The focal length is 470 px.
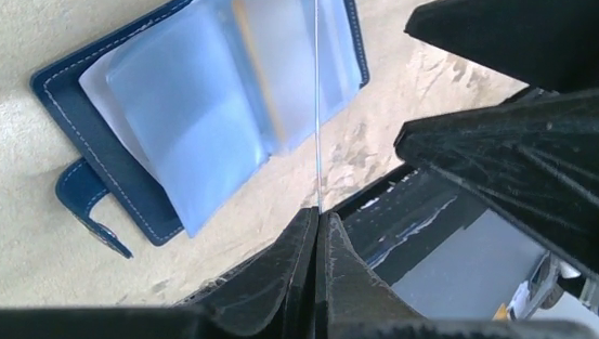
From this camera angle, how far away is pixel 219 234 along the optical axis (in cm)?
27.2

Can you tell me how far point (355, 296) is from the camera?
0.081m

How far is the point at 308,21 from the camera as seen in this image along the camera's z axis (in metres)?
0.233

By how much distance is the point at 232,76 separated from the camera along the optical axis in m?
0.220

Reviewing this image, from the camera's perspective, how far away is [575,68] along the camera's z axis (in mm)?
187

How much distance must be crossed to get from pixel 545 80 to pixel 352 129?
13.9 centimetres

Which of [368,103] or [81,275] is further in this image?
[368,103]

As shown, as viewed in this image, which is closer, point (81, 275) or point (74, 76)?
point (74, 76)

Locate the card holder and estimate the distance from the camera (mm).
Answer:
(204,85), 209 mm

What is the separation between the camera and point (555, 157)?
12.6 centimetres

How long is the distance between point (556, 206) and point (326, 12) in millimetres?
152

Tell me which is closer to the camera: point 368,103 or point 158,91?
point 158,91

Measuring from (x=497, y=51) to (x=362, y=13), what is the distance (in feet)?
0.344

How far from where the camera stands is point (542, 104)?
0.402ft

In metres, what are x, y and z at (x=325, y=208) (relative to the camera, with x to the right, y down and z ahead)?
(0.019, 0.027, 0.329)

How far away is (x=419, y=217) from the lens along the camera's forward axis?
41.7cm

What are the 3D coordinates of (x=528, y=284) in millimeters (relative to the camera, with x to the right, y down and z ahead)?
(402, 202, 791)

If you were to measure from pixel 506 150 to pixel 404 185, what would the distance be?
10.04 inches
